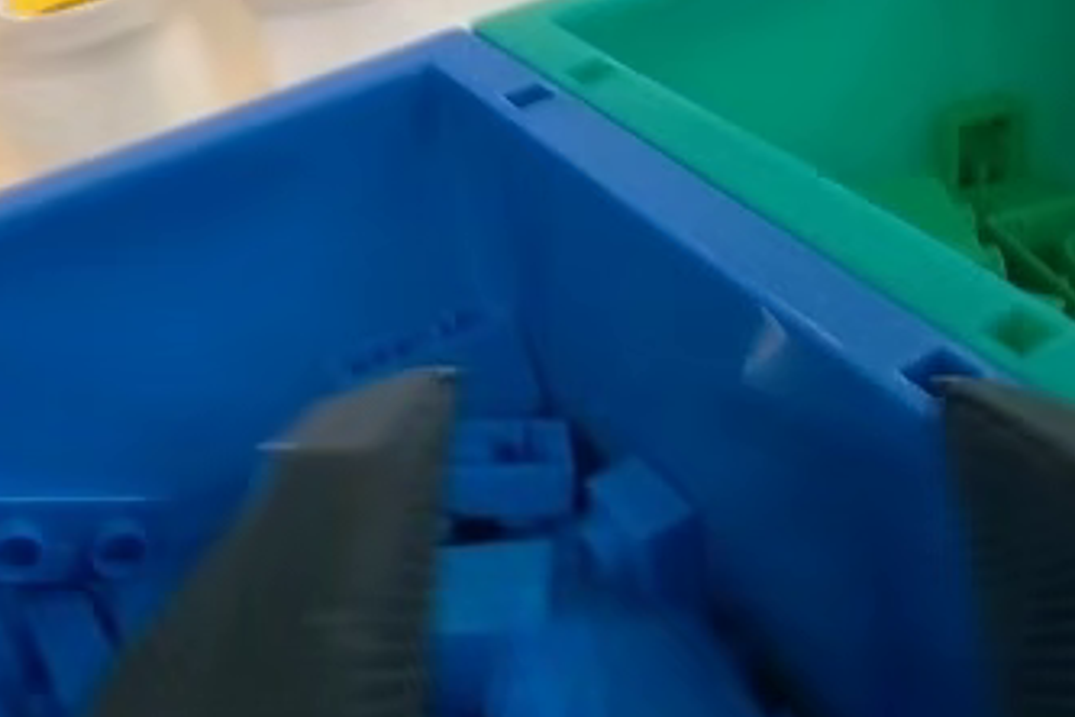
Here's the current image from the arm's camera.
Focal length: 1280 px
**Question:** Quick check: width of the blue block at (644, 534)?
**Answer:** 1.8 centimetres

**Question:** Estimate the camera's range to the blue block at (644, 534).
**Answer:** 19.2 centimetres

